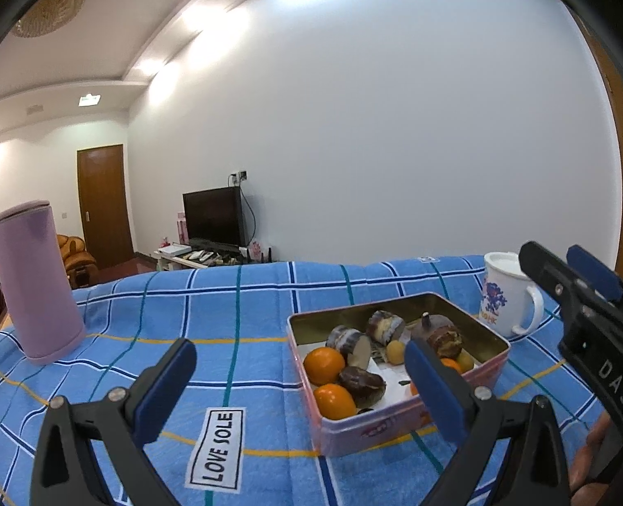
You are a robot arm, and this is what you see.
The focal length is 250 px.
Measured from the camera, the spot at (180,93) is 208.1 centimetres away.
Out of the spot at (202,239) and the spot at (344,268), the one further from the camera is the spot at (202,239).
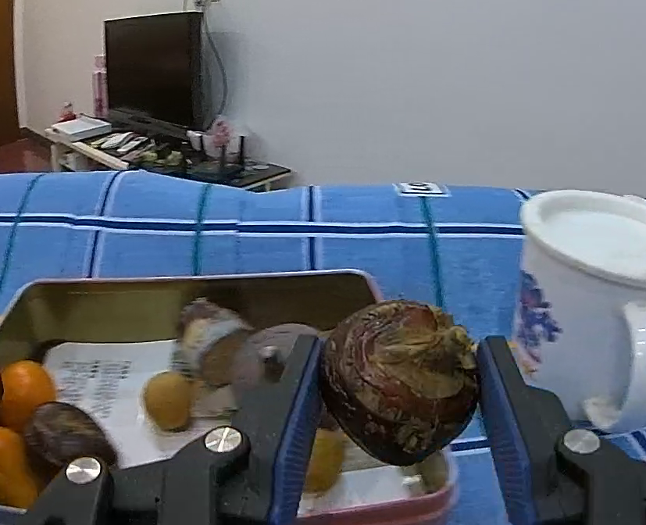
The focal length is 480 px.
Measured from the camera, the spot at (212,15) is 165.2 centimetres away.
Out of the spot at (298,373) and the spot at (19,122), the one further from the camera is the spot at (19,122).
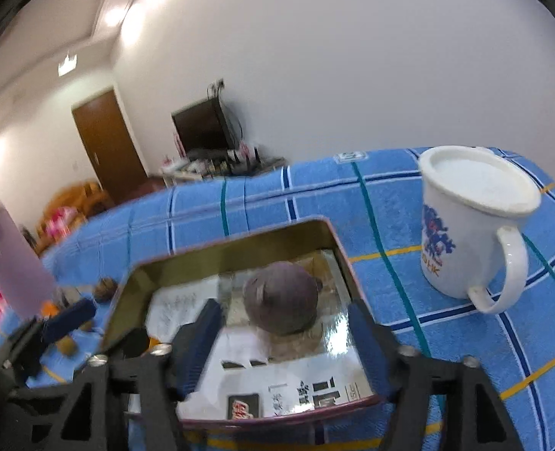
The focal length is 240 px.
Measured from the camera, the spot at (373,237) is 21.7 centimetres away.
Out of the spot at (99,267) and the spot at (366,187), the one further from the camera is the spot at (99,267).
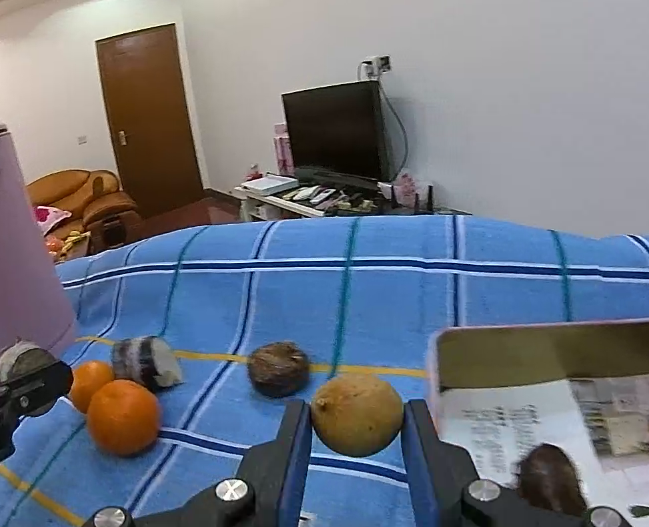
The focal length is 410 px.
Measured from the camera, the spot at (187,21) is 370.2 centimetres away.
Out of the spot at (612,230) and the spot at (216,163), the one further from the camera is the spot at (216,163).
